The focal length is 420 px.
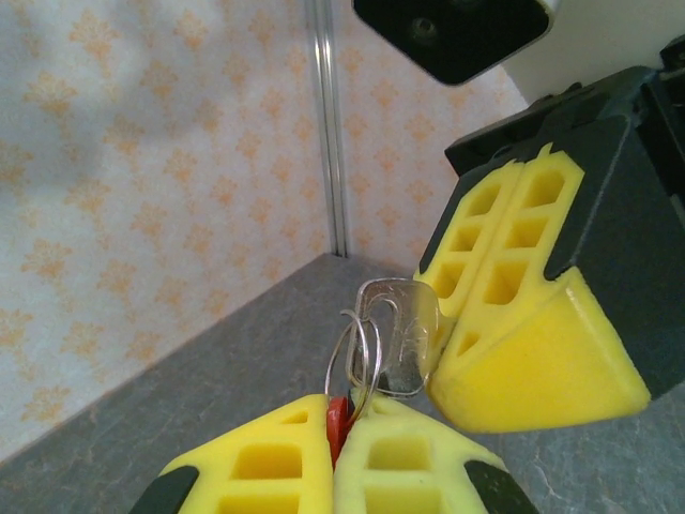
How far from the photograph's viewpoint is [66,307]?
1.832ft

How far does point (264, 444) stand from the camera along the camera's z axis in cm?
7.1

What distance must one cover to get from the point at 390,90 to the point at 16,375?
726 millimetres

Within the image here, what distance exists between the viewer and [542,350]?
0.261 ft

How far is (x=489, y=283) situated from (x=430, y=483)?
0.156 ft

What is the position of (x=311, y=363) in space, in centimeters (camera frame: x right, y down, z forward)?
(-3.8, 16.0, 64.0)

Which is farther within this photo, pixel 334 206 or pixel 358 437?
pixel 334 206

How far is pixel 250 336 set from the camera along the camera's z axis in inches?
28.15

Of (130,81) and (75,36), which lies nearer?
(75,36)

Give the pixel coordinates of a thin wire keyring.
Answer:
(359, 348)

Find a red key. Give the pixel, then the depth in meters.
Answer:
(338,422), 0.075 meters

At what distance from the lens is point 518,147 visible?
119mm

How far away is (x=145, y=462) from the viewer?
0.506 metres

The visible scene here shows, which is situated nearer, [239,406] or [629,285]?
[629,285]

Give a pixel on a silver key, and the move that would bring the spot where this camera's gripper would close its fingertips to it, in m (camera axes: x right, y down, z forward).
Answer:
(408, 332), offset (0.014, -0.019, -0.005)

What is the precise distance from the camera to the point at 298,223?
2.927 ft

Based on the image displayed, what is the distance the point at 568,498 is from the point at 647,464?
0.105 metres

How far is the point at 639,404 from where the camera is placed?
8.1 centimetres

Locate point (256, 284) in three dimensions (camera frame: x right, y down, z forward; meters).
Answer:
(-0.159, 0.052, 0.830)

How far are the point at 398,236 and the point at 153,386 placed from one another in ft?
1.804
